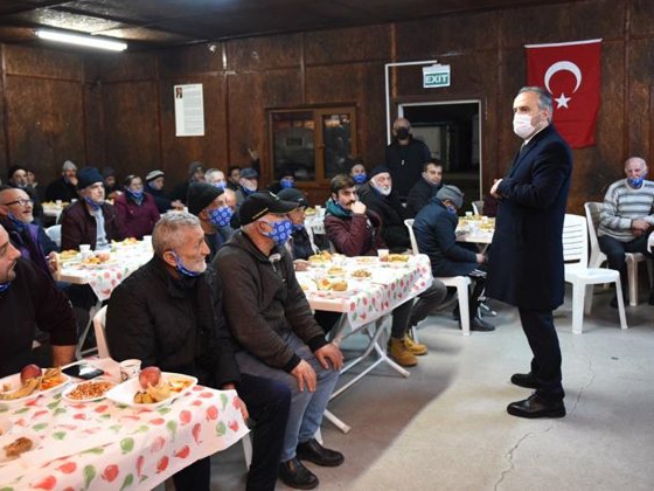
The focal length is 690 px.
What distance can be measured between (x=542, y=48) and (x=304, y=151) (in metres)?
3.59

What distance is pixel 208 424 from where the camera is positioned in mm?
2197

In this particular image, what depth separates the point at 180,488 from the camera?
2.73 m

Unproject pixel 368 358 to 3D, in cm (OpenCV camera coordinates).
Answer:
(31, 84, 519)

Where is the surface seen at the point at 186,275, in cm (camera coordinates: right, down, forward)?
(-59, 13, 291)

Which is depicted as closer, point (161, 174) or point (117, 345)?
point (117, 345)

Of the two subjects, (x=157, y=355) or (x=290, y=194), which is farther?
(x=290, y=194)

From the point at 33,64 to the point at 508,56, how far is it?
6.97m

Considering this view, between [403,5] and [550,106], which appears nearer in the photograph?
[550,106]

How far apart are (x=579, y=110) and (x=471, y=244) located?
7.43 ft

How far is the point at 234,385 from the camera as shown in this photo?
303 cm

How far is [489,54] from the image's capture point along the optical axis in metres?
8.58

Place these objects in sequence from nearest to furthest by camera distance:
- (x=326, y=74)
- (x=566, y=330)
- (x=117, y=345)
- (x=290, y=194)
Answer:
1. (x=117, y=345)
2. (x=290, y=194)
3. (x=566, y=330)
4. (x=326, y=74)

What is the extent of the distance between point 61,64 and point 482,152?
265 inches

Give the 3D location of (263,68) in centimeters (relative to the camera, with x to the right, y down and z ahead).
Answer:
(-93, -257, 1008)

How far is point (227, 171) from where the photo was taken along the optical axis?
10680mm

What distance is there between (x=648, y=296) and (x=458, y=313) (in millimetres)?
2386

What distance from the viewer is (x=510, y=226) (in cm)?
397

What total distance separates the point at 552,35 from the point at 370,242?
4154mm

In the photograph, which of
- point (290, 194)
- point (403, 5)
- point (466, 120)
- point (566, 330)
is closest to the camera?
point (290, 194)

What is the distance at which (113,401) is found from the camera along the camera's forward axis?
2.20 m

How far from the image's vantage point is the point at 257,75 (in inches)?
399

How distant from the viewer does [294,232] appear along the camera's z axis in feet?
16.4
